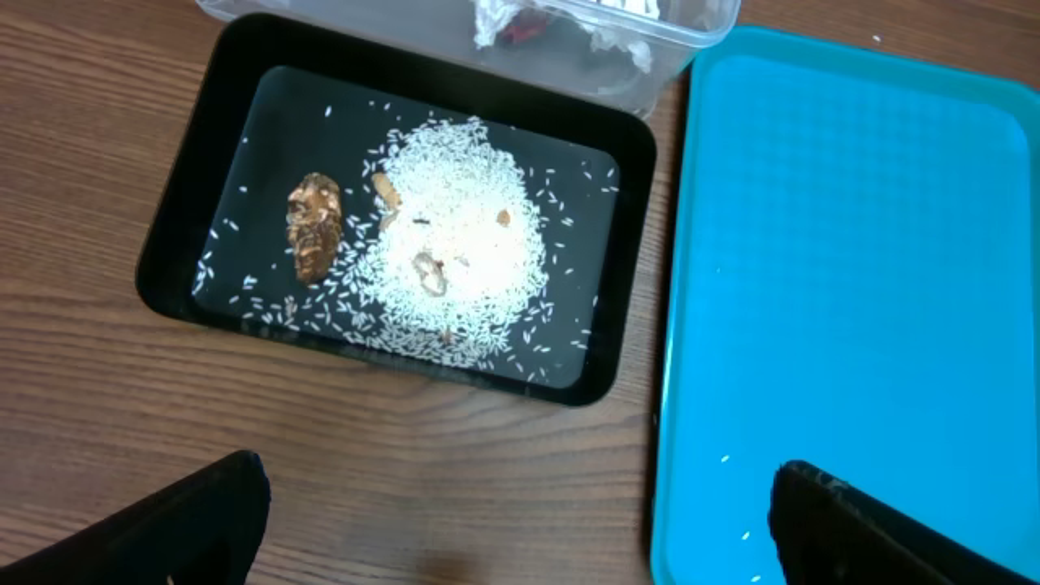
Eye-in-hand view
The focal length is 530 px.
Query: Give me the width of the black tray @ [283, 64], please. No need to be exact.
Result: roughly 189 millimeters
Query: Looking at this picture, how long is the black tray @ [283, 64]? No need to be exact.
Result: roughly 273 millimeters
